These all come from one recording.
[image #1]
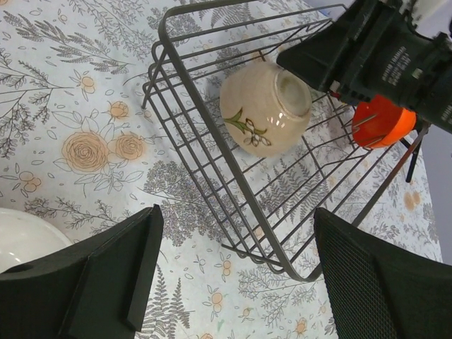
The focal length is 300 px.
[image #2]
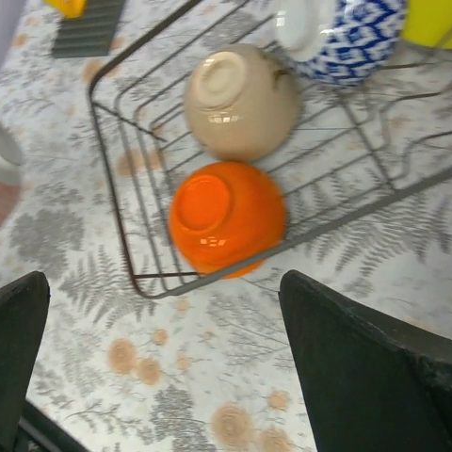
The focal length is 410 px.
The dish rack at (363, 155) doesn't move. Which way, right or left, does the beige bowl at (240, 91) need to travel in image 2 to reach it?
right
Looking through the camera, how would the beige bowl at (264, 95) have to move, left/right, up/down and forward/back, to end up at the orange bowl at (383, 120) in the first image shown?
right by 18.8 centimeters, down by 0.3 centimeters and forward by 13.5 centimeters
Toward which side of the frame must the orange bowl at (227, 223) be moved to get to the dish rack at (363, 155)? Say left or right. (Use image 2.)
right
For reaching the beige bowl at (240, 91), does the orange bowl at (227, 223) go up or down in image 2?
up
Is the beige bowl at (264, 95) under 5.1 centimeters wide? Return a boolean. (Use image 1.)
false
